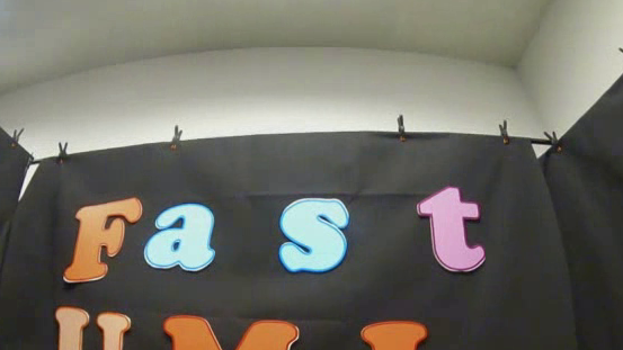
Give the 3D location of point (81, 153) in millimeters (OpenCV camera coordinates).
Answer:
(-883, -141, 1205)

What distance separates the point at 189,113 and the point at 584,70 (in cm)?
259.6

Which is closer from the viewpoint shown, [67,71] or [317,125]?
[317,125]

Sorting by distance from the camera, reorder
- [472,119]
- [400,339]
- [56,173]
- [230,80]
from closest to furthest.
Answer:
[400,339], [56,173], [472,119], [230,80]

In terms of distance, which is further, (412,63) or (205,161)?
(412,63)

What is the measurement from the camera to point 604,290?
0.666 metres

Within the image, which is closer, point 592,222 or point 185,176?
point 592,222

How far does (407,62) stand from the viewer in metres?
2.644

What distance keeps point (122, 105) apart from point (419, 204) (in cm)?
224.8

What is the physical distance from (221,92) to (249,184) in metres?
1.647

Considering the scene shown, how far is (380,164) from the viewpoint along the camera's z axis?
1118mm

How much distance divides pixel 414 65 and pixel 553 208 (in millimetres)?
1987

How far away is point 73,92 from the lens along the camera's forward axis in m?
2.405

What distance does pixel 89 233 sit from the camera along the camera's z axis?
98.2 cm

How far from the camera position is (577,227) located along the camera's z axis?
848 mm

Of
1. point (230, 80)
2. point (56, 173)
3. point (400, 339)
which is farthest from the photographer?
point (230, 80)

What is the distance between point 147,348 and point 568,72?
2731 millimetres

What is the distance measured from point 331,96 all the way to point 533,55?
5.281ft

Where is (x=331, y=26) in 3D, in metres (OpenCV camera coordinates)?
(0.137, -1.282, 2.514)

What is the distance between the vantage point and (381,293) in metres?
0.834

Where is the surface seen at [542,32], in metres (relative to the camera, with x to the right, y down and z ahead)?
(1.663, -1.335, 2.120)

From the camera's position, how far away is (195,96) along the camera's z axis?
246.2 centimetres

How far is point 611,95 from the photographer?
0.869 meters
